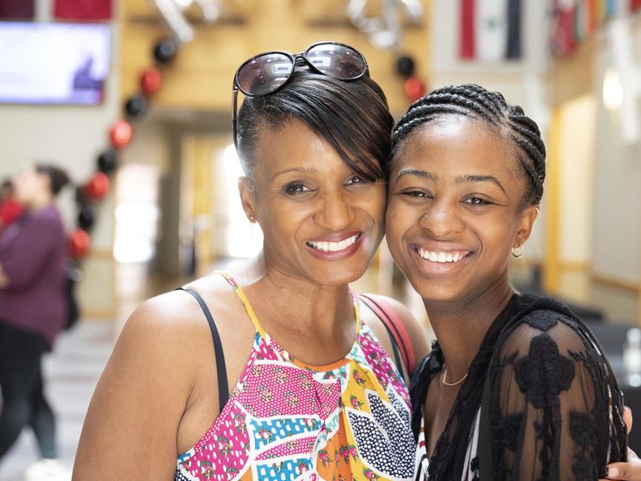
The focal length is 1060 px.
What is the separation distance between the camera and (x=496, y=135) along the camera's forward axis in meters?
1.58

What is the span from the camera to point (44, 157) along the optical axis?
1556 cm

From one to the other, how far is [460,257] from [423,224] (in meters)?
0.08

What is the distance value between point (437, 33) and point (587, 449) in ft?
49.2

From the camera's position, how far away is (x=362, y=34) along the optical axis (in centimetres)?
1565

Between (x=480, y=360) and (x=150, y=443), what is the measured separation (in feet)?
1.59

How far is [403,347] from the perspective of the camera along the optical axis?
6.43ft

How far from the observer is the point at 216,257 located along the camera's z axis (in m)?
27.8

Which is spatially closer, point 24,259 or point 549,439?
point 549,439

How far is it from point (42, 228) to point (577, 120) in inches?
451

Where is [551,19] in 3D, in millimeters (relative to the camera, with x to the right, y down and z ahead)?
(3302, -3164, 15209)

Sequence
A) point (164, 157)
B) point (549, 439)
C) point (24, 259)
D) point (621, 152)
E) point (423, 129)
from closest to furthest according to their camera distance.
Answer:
1. point (549, 439)
2. point (423, 129)
3. point (24, 259)
4. point (621, 152)
5. point (164, 157)

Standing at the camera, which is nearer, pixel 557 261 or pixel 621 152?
pixel 621 152

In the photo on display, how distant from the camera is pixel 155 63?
613 inches

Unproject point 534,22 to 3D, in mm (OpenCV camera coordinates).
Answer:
(3228, -3293, 16007)

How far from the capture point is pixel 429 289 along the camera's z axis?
1.63m

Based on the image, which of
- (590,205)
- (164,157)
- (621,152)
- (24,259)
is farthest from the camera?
(164,157)

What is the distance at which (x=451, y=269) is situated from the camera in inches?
64.2

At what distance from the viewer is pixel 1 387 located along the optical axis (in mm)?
5874

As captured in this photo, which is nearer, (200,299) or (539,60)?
(200,299)

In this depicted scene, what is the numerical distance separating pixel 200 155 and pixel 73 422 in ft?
57.2

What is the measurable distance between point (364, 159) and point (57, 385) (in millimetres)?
8580

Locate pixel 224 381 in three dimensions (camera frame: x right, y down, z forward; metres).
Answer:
(-0.14, 0.21, 1.58)
